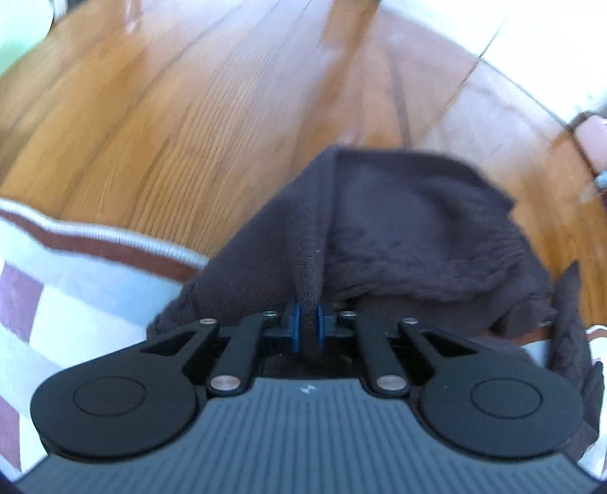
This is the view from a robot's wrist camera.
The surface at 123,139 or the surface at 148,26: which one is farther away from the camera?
the surface at 148,26
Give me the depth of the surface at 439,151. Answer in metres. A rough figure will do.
0.36 m
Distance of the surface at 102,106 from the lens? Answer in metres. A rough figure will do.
0.25 m
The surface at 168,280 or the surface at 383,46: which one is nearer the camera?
the surface at 168,280
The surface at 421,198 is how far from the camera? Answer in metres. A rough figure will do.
0.23 m
